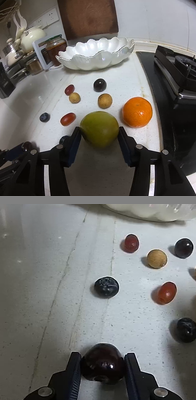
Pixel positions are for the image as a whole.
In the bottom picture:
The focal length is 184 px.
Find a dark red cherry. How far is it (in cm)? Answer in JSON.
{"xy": [103, 365], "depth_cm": 11.0}
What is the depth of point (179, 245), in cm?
21.7
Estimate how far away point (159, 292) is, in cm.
16.8
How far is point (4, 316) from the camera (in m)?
0.147
